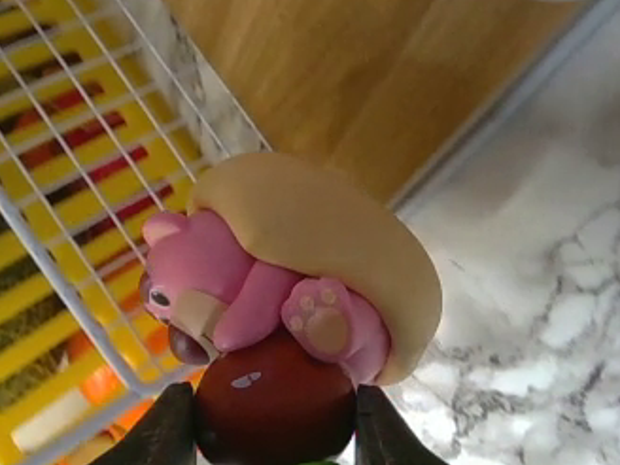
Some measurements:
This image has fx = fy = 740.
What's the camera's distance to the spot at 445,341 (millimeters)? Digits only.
220
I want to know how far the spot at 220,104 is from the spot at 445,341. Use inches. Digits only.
4
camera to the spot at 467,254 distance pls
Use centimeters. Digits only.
19
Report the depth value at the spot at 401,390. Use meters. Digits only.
0.26
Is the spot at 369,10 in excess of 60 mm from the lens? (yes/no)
Yes.
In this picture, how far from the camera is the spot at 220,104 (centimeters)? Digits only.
24
